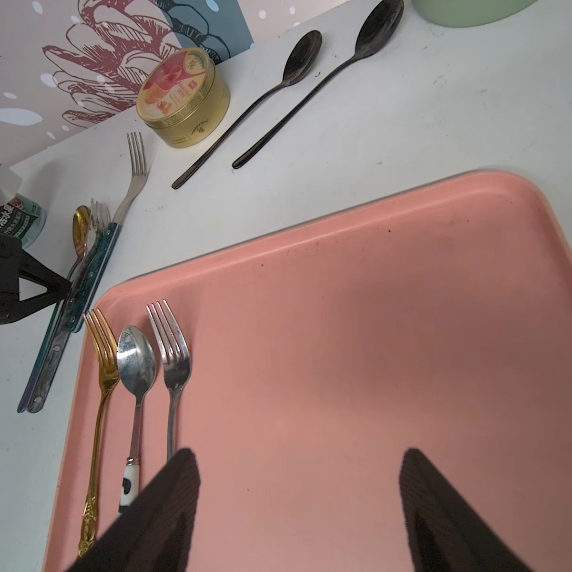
<question>In gripper-forward terms, how far away is the silver fork seen at <170, 340> from the tips?</question>
<answer>Close to 16.0 cm.</answer>
<question>how far is the gold fork seen at <97, 326> in front of gripper along the direction its pointing</question>
<answer>18.0 cm from the fingertips.</answer>
<question>Please report the distance between the fingertips and the spoon seen at <307, 48>.</question>
<answer>Estimated at 36.3 cm.</answer>
<question>If we only count the gripper's forward direction, how far is the pink rectangular tray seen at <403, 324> from the fingertips?</question>
<answer>That'd be 11.8 cm.</answer>
<question>How big is the sideways gap from the hand to the gold fork seen at <97, 326>, and which way?</question>
<answer>Probably 18.2 cm to the left.</answer>
<question>Measure the sideways offset of the pink rectangular tray from the jaws.</question>
<answer>My estimate is 6.9 cm to the right.</answer>
